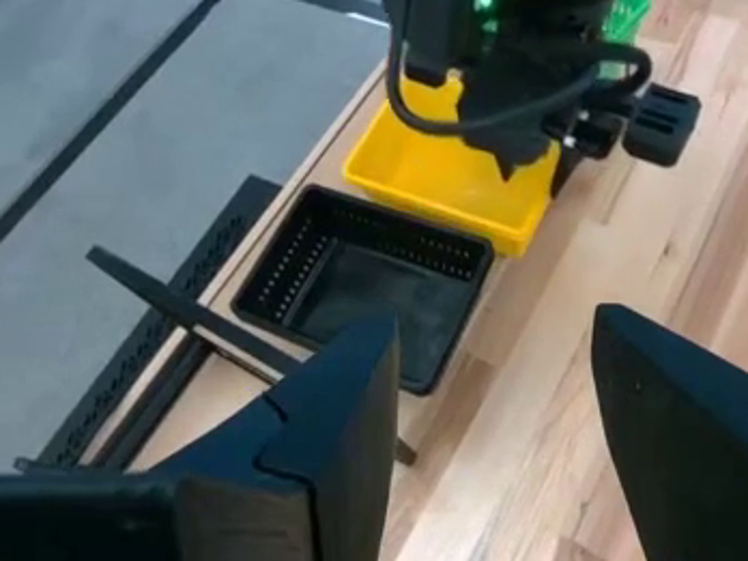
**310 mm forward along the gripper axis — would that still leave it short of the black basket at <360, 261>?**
Yes.

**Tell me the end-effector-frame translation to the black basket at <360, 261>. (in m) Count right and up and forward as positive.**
[-0.067, -0.165, 0.409]

